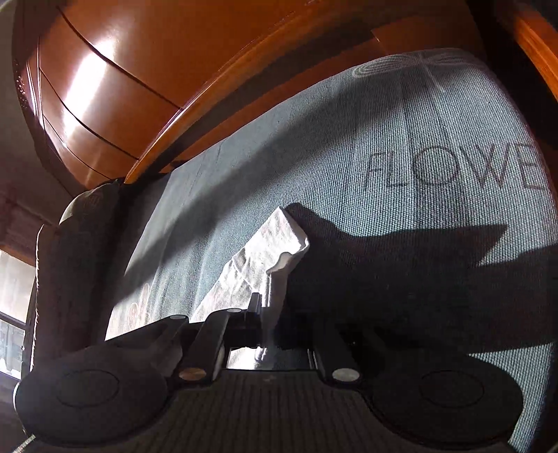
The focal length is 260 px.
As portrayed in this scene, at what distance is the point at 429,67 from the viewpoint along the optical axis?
0.431 ft

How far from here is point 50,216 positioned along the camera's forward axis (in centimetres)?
170.8

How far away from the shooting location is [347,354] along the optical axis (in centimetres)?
6.6

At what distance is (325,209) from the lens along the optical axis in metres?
0.16

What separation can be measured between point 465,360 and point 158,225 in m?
0.43

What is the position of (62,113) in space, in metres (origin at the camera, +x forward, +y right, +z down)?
(0.423, -0.503, -0.306)

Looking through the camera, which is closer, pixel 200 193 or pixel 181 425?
pixel 181 425

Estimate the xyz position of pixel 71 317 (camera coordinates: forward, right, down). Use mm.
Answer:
(689, -696, 276)

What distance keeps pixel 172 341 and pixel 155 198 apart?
0.49 m

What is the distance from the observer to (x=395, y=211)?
122 millimetres

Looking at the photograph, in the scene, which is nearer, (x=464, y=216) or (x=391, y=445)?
(x=391, y=445)

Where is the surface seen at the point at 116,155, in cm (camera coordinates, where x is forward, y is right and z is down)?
(52.2, -36.5, -20.0)

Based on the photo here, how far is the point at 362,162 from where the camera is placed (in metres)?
0.15

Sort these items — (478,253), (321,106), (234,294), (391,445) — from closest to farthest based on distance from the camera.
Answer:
(391,445), (478,253), (234,294), (321,106)

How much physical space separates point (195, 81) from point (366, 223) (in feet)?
0.91

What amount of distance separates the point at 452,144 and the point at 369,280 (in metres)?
0.09

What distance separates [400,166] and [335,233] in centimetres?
5.4

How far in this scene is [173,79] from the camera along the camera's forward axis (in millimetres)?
276

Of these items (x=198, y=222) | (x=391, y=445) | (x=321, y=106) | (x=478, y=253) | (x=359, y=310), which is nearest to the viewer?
(x=391, y=445)

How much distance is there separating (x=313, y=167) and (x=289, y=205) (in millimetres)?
33

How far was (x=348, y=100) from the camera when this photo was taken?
0.18 metres

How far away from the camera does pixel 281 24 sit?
0.17 meters

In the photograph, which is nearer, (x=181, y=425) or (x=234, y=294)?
(x=181, y=425)
